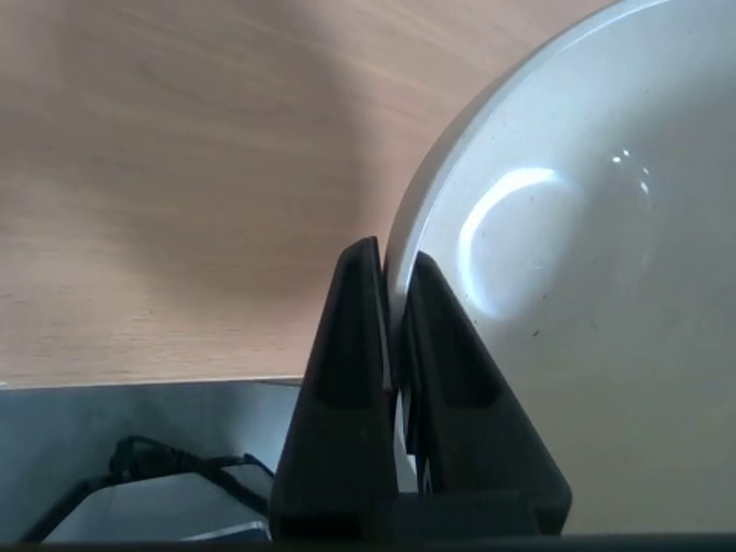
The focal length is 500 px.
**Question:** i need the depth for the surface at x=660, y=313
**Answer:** 15.7 centimetres

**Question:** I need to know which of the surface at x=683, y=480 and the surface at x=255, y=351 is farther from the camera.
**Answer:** the surface at x=255, y=351

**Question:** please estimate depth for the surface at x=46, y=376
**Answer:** 14.1 centimetres

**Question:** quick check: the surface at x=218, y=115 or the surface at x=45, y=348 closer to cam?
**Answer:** the surface at x=45, y=348

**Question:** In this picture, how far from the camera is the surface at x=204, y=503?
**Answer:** 74.4 centimetres

